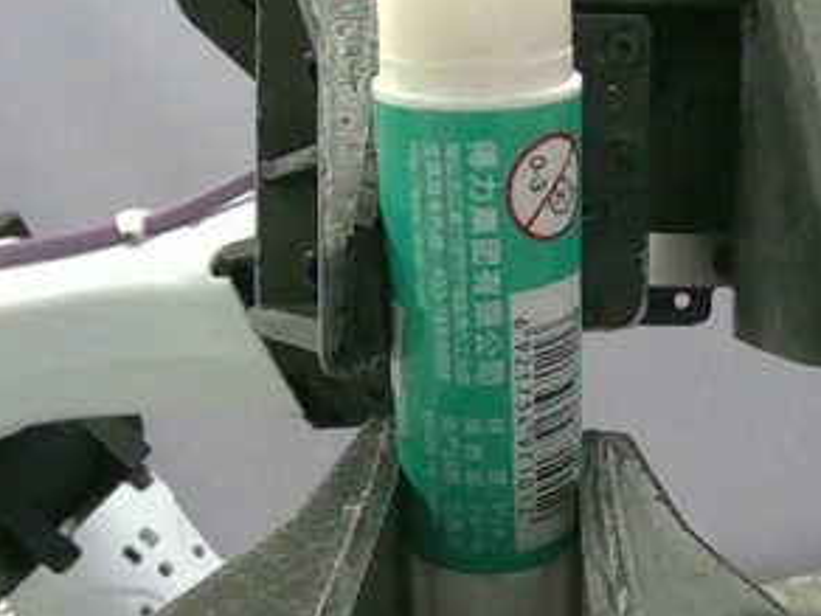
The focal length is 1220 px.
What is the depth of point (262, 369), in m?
0.35
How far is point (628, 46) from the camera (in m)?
0.19
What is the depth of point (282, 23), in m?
0.19
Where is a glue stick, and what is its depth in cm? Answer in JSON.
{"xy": [473, 94], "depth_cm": 10.7}
